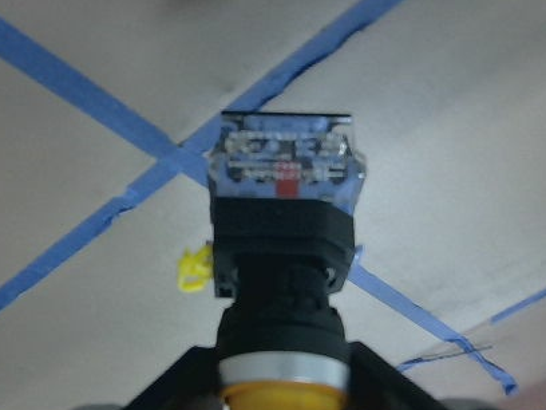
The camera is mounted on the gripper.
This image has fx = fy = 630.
Given the spot at (x=175, y=302) and the spot at (x=457, y=44), return the one closer to the camera. the spot at (x=457, y=44)
Let me know the depth of the spot at (x=352, y=278). ~0.297 m
The spot at (x=127, y=54) and the spot at (x=428, y=358): which one is nearer to the camera? the spot at (x=127, y=54)
